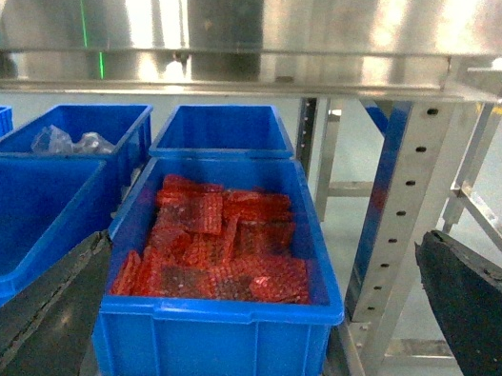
1. How far forward of the tool tip is the blue bin located at (x=169, y=337), along the tool axis? Give it in cm. No need to be exact.
Estimated 23 centimetres.
2. Sideways distance, fingertips to the blue bin located at (x=169, y=337)? Give it in cm. No need to be exact.
Should be 9 centimetres to the left.
